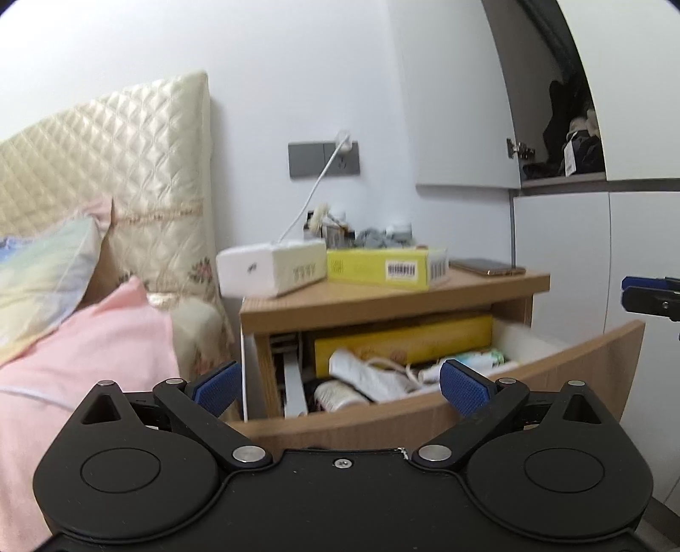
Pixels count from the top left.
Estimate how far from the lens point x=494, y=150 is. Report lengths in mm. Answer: 793 millimeters
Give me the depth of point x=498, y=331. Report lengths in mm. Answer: 432 millimeters
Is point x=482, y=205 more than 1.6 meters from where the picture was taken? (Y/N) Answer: N
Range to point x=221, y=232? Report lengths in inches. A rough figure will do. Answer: 28 inches
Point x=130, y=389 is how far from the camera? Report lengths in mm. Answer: 219 millimeters
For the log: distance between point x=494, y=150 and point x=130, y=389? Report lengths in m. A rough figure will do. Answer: 0.97 meters
